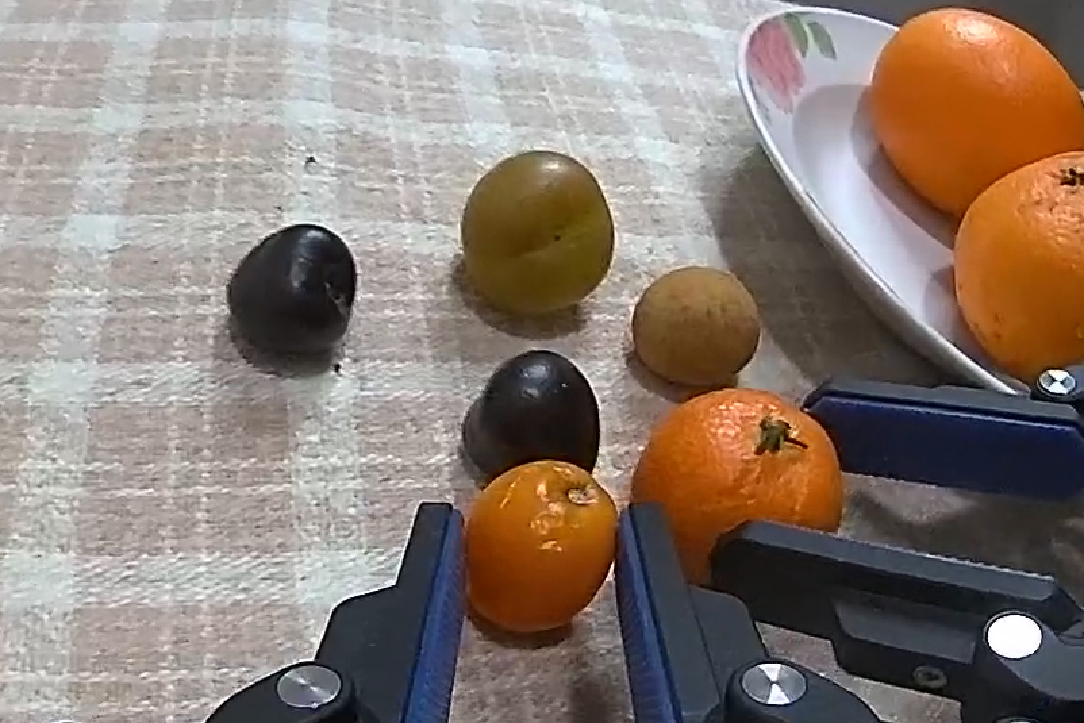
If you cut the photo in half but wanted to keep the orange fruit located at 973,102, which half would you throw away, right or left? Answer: left
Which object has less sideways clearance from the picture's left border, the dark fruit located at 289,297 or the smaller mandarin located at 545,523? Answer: the dark fruit
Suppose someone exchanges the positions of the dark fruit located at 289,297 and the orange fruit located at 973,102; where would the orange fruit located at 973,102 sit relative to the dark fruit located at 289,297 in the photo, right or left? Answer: left
